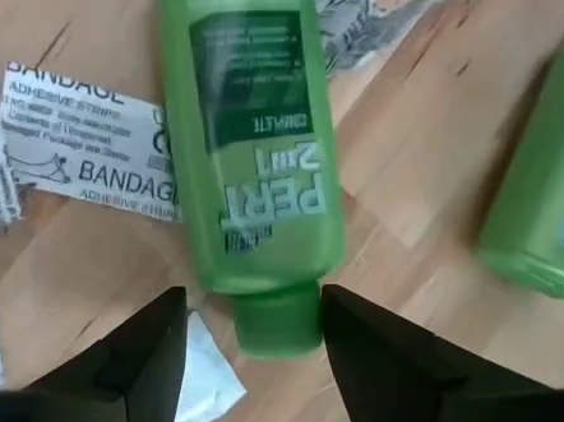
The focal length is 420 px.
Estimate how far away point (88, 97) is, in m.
0.105
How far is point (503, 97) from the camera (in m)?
0.137
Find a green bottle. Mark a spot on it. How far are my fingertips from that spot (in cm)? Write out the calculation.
Where the fingertips would meet: at (262, 299), depth ≈ 10.9 cm
Green bottle: at (245, 74), depth ≈ 9.9 cm
Forward = object depth − fingertip depth = 9.9 − 10.9 = -1.0 cm
Right of the fingertips ≈ -0.5 cm
Down from the fingertips ≈ -5.5 cm
Distance = √(forward² + right² + down²) = √((-1.0)² + (-0.5)² + (-5.5)²) = 5.6 cm
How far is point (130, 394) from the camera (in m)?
0.059
